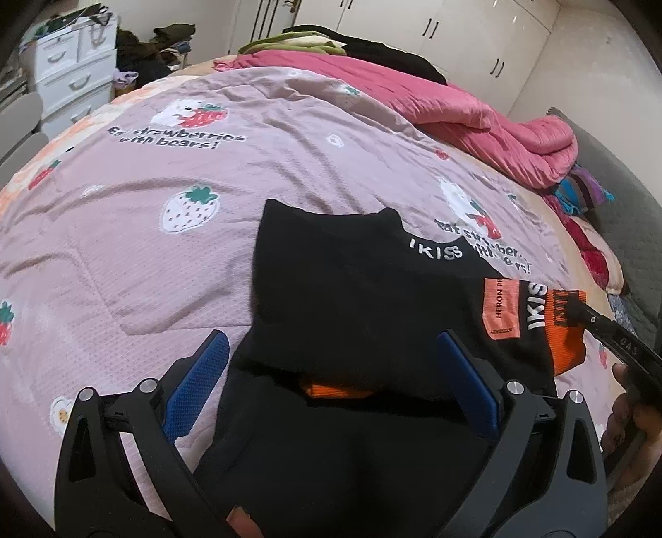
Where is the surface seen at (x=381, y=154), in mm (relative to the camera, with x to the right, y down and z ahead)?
(97, -209, 448)

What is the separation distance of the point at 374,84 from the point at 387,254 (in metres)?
0.608

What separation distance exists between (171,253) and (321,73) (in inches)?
26.70

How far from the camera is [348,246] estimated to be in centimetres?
26.2

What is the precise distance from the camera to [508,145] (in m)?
0.819

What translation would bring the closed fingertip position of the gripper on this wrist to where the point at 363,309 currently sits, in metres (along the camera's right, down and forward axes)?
(0.027, 0.003, 0.080)

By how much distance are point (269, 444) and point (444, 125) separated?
0.961 metres

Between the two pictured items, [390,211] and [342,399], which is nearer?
[342,399]

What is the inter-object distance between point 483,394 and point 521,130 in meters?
1.467

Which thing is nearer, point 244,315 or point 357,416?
point 357,416

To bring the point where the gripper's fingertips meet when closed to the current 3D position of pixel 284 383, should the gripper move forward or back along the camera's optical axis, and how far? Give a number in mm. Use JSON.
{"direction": "forward", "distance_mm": 30}

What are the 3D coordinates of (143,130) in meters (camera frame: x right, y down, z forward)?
(-0.315, -0.225, 0.298)

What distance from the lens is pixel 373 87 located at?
1.950ft

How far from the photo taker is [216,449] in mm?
110

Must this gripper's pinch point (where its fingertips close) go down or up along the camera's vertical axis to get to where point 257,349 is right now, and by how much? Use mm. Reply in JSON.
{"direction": "down", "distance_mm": 23}

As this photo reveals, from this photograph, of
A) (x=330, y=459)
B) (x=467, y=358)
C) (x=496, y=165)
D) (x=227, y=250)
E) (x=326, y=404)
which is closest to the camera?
(x=467, y=358)

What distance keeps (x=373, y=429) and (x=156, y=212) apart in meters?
0.284

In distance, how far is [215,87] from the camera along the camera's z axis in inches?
17.13

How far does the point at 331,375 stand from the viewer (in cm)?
16.1

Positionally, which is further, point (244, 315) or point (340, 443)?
point (244, 315)

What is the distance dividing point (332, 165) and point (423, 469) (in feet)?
1.232

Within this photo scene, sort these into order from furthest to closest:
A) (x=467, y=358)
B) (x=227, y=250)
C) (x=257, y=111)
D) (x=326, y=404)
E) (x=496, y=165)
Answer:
(x=496, y=165) → (x=257, y=111) → (x=227, y=250) → (x=326, y=404) → (x=467, y=358)

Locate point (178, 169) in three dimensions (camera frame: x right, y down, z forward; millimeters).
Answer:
(-191, -120, 264)

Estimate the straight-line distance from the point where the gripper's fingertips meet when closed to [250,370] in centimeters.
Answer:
7.2

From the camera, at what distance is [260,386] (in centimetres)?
15.1

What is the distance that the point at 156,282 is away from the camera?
177 millimetres

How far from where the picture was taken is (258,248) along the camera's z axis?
0.712 feet
